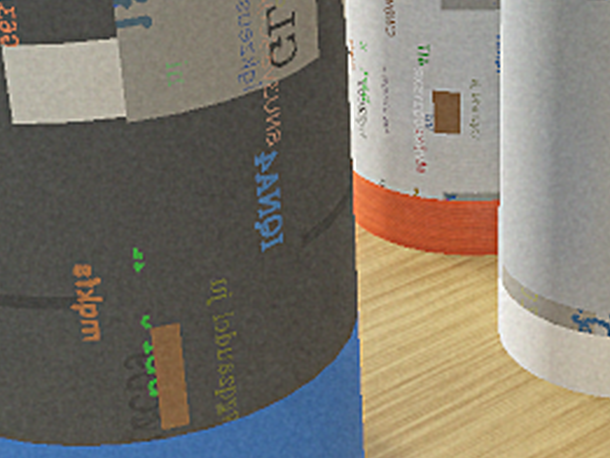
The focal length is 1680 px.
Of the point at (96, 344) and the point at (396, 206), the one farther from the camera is the point at (396, 206).
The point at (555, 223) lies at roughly 34 cm from the camera.
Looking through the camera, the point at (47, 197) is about 26 cm away.
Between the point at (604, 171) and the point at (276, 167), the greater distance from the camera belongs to the point at (604, 171).
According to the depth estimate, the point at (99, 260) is 26 cm from the camera.
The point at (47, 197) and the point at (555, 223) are 12 cm apart.
